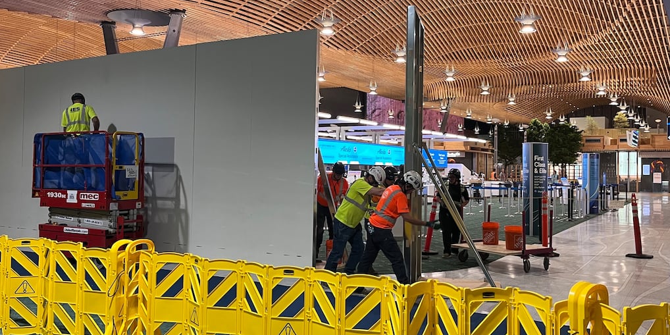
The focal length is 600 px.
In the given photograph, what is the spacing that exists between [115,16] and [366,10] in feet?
17.4

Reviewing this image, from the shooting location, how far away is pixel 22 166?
10.4 meters

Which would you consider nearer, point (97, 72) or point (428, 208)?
point (97, 72)

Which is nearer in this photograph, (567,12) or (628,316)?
(628,316)

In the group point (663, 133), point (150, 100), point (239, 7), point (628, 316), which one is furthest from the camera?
point (663, 133)

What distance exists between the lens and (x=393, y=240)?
645 centimetres

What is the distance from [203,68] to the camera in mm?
8256

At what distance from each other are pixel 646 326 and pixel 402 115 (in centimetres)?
2090

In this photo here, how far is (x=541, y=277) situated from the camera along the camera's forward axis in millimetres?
8015

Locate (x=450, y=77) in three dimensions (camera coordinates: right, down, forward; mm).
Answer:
(3900, -3045, 20293)

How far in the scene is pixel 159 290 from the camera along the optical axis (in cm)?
439

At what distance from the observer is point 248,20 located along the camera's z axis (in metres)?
13.4

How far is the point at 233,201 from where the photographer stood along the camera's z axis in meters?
7.95

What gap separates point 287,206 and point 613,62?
15.1 meters

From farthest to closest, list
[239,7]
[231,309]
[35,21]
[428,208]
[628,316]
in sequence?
[428,208], [35,21], [239,7], [231,309], [628,316]

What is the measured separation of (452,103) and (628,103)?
26871 millimetres

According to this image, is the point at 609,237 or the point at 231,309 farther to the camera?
the point at 609,237

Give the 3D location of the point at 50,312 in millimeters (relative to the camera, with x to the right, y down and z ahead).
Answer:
(-2339, 1195, 4895)

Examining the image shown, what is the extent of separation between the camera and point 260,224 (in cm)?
767

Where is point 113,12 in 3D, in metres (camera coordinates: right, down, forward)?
(-4.56, -3.20, 12.34)

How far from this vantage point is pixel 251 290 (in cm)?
402

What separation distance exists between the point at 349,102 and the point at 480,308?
23.9 metres

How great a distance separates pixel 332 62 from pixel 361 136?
5726 mm
